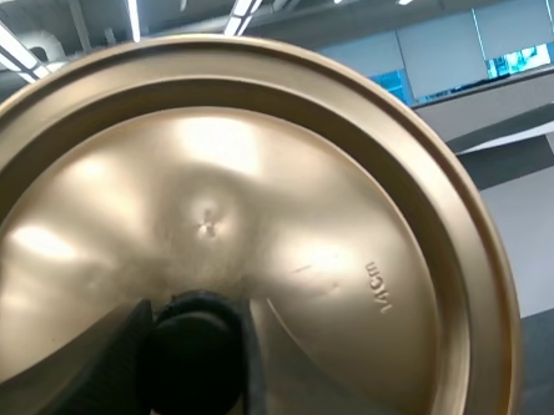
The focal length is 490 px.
Of the lid located at column 217, row 185 and the black knob located at column 191, row 347, nearest the camera position is the black knob.
The photo places the spot at pixel column 288, row 10 at a depth of 468.9 cm.
In the real scene, the black knob located at column 191, row 347 and the lid located at column 217, row 185 are separated by 4.8 cm, point to point.
Seen from the camera, the spot at pixel column 384, row 29 lies at a depth of 489.8 cm.
